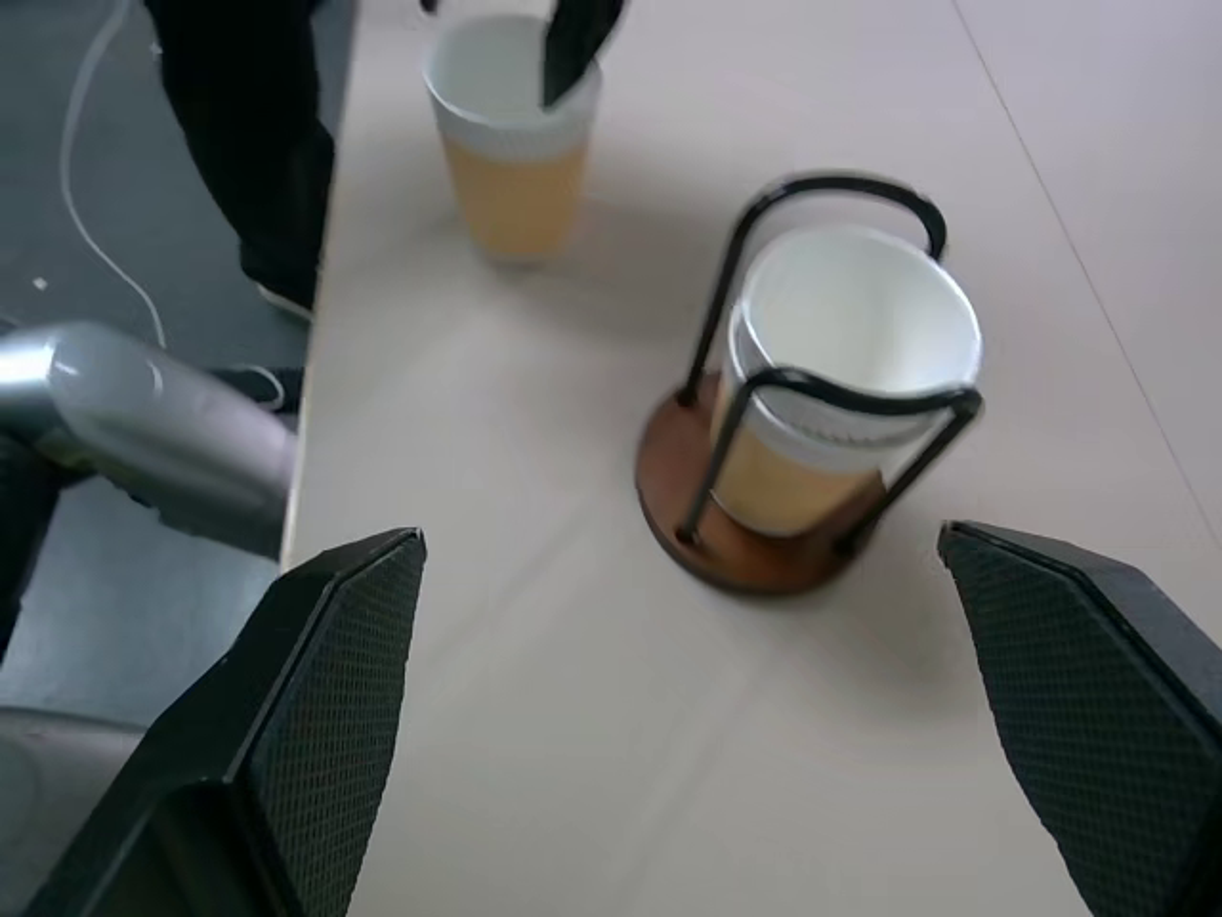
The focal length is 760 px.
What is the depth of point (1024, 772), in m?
0.084
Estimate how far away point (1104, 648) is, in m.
0.071
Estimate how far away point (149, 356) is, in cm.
44.5
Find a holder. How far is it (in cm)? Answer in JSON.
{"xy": [736, 558], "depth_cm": 28.5}
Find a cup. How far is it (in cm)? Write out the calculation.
Pixel: (516, 153)
Endpoints: (445, 155), (594, 116)
Size in pixels = sqrt((594 - 445)^2 + (155 - 116)^2) = 154 px
Real size: about 6.6 cm
Distance = focal length * real size / size in pixels = 760 * 6.6 / 154 = 32.6 cm
